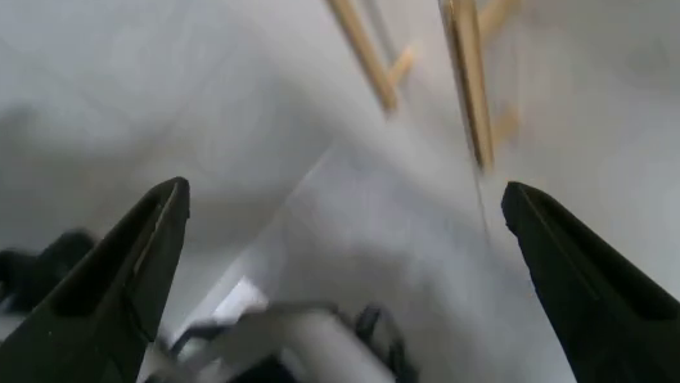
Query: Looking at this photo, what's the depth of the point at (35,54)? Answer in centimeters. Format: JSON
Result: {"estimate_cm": 50.3}
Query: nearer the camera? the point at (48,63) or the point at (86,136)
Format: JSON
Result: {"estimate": "point at (48,63)"}
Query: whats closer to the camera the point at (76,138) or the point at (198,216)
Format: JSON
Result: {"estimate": "point at (76,138)"}
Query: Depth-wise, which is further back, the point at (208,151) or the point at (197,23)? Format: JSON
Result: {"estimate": "point at (208,151)"}
